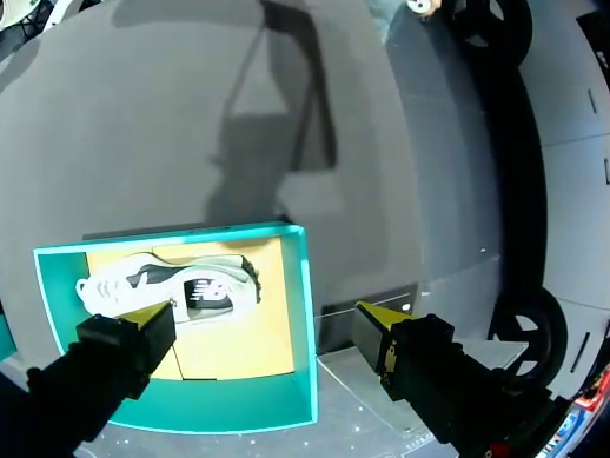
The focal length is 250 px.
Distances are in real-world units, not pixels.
For the log: distance between the point at [375, 38] and the point at [196, 297]? No need to be exact. Don't use digits.
Sixty-three centimetres.

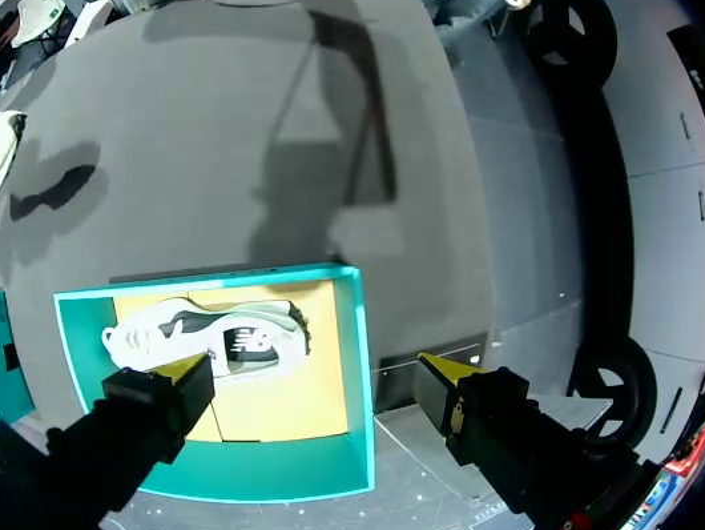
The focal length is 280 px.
For the log: distance between the point at [166, 235] and the point at [399, 488]? No need to be exact. Don't use digits.
Sixty-four centimetres.

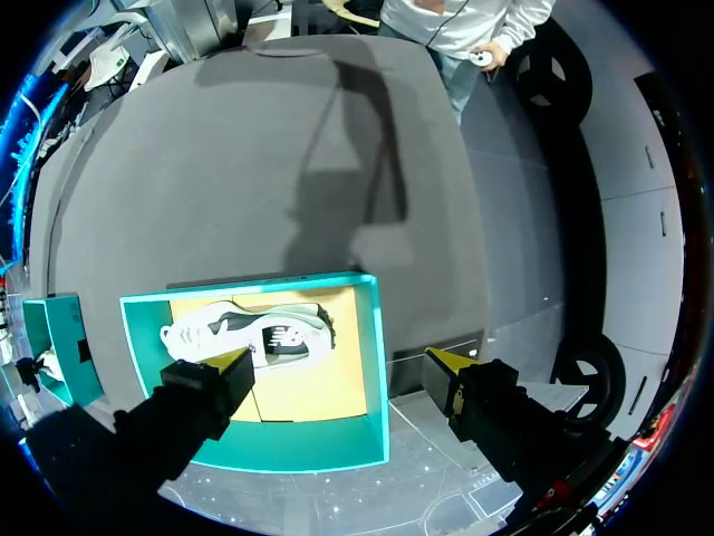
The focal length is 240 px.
For the log: distance between the point at [524, 315] and the point at [262, 232]? No need to be exact. Don't use digits.
One hundred seventy-three centimetres.

